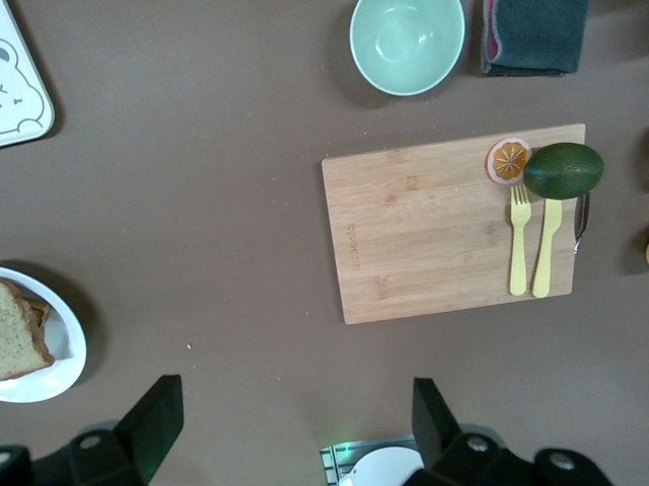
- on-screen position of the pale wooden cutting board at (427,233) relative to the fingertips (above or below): Above
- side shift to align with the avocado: Right by 28 cm
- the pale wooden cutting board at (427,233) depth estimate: 52 cm
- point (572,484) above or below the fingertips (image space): Below
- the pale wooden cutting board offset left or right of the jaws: Right by 15 cm
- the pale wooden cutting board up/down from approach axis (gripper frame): Up by 3 cm
